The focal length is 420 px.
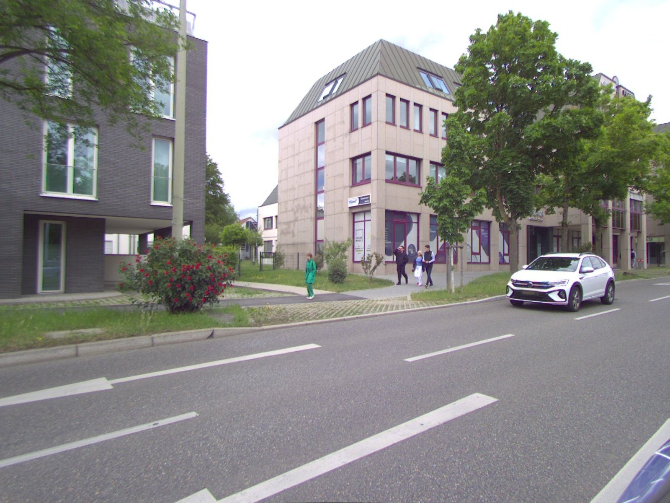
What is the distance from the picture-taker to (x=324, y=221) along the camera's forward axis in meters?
27.7

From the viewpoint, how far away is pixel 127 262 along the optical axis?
340 inches

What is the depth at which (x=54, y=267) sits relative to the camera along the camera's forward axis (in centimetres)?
1601

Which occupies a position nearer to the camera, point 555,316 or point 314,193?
point 555,316

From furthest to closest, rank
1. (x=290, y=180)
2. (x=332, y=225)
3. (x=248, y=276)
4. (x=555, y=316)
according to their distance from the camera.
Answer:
1. (x=290, y=180)
2. (x=332, y=225)
3. (x=248, y=276)
4. (x=555, y=316)

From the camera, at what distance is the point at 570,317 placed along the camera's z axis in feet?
31.3

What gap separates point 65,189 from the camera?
1500cm

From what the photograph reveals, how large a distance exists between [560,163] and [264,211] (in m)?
46.0

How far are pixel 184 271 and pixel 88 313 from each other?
2016mm

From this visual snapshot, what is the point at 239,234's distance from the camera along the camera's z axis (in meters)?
32.4

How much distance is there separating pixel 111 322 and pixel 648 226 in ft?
148

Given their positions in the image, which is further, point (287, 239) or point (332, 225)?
point (287, 239)

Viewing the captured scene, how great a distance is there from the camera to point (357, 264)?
2549cm

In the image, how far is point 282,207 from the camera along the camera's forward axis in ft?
107

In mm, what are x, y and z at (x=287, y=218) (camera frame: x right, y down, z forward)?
(-3683, -2449, 32022)

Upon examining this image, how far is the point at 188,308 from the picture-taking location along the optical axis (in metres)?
8.85

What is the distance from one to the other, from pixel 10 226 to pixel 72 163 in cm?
291

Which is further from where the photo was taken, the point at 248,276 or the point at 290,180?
the point at 290,180

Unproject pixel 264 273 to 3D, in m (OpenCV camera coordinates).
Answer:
(-4.24, 1.29, 24.84)

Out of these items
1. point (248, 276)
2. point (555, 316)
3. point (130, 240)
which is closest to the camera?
point (555, 316)

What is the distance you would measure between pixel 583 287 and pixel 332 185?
18.1 meters

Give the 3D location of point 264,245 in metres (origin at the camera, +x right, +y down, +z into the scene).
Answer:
(-10.42, -0.93, 60.95)

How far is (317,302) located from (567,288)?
687 cm
